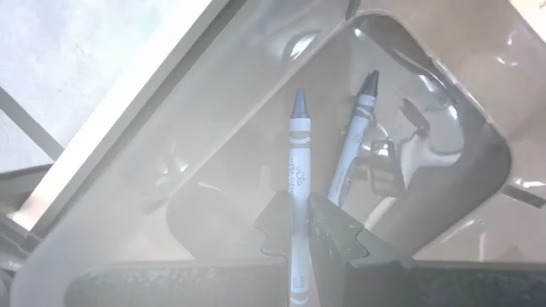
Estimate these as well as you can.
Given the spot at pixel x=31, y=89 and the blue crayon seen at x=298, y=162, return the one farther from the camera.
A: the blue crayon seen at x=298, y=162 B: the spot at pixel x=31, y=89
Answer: B
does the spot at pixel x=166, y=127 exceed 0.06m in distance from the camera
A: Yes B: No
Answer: A
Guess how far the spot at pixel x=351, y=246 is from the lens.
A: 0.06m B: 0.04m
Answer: A
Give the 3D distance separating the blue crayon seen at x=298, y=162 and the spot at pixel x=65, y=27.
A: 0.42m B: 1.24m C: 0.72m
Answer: B
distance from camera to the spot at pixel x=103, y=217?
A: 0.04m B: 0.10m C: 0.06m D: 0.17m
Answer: D
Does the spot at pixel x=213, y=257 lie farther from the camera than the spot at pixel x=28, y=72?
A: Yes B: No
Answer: B
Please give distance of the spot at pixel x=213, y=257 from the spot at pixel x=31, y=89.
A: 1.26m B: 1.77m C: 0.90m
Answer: A
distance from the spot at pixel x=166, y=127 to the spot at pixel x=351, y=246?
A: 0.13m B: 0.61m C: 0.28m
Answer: A
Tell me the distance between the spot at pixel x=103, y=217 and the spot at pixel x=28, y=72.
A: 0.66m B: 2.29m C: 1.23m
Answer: C
